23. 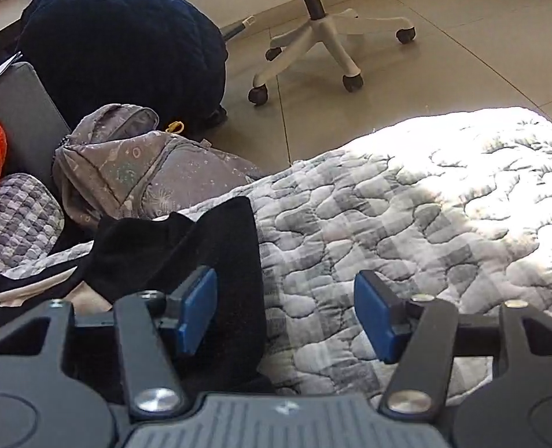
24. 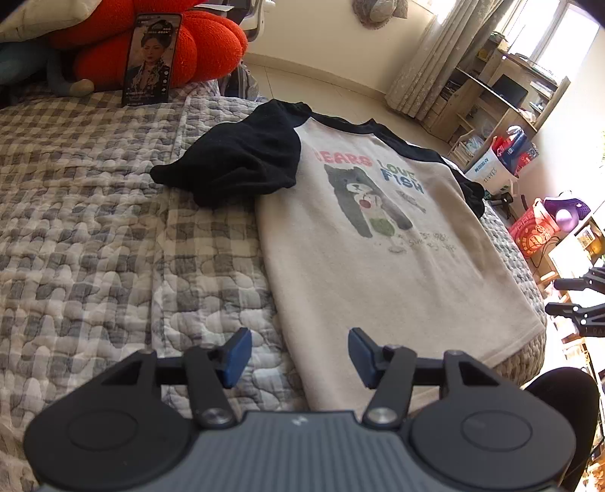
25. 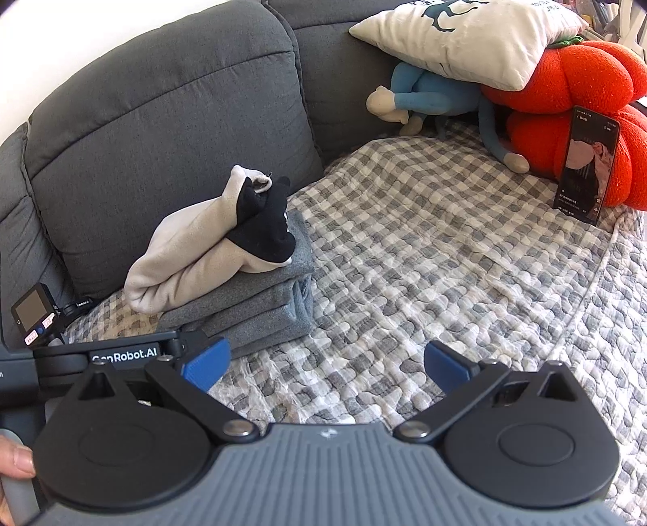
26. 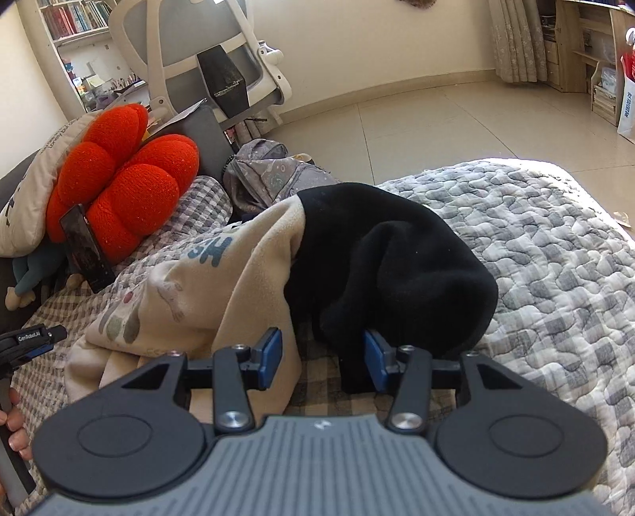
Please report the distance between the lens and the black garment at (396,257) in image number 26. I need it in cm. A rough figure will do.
16 cm
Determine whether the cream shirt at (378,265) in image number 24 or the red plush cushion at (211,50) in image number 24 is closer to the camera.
the cream shirt
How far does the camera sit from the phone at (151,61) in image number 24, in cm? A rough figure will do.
30 cm
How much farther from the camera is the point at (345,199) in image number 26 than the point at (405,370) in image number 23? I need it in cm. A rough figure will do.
11 cm
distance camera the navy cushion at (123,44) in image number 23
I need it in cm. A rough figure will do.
93 cm
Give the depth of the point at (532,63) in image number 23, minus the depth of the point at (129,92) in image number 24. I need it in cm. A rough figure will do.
63 cm
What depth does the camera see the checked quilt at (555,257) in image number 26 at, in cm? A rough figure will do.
18 cm
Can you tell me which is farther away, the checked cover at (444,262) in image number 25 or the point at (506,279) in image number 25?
the checked cover at (444,262) in image number 25
